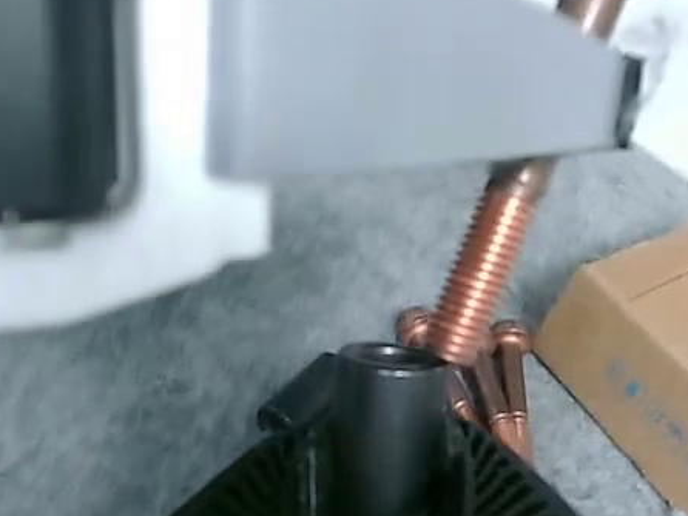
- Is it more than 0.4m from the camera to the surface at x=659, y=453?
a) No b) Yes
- a) No
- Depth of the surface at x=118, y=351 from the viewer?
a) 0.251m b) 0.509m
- a) 0.251m
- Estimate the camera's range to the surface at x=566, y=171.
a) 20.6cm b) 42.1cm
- b) 42.1cm
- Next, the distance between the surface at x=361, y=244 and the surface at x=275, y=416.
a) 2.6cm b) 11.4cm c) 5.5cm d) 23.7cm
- b) 11.4cm
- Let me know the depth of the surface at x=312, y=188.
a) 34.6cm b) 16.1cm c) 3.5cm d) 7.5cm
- a) 34.6cm
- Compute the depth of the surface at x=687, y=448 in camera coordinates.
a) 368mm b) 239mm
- b) 239mm
